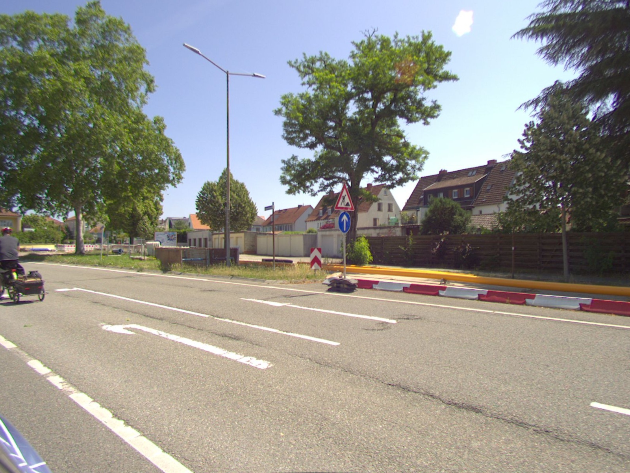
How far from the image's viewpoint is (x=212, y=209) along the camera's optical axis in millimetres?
36007

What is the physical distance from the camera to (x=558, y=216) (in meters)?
14.4

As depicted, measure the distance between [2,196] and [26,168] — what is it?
5920 millimetres

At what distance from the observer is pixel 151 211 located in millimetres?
71166

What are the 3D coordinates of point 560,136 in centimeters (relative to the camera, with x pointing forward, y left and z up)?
(1344, -844, 332)

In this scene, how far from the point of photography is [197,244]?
218ft

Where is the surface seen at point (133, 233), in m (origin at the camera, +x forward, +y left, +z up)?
(71.54, 32.99, 0.59)

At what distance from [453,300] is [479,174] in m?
46.7

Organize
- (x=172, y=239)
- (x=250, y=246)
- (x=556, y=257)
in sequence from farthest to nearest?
(x=172, y=239)
(x=250, y=246)
(x=556, y=257)

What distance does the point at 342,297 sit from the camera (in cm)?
1007

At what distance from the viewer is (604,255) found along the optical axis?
1568 cm

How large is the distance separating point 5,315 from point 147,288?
15.0ft

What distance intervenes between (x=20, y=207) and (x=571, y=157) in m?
43.7

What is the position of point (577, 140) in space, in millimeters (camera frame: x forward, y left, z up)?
(12919, -8649, 3084)

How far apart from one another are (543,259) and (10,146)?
117ft

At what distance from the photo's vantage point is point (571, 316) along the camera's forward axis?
731cm

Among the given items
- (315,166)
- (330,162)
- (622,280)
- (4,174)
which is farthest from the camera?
(4,174)

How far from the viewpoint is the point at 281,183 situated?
25042 millimetres

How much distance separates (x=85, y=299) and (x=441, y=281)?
422 inches

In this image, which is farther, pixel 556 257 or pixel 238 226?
pixel 238 226

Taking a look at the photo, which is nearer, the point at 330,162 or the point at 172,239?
the point at 330,162

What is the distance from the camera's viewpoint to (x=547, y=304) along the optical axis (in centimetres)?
817

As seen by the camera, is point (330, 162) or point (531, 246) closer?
point (531, 246)
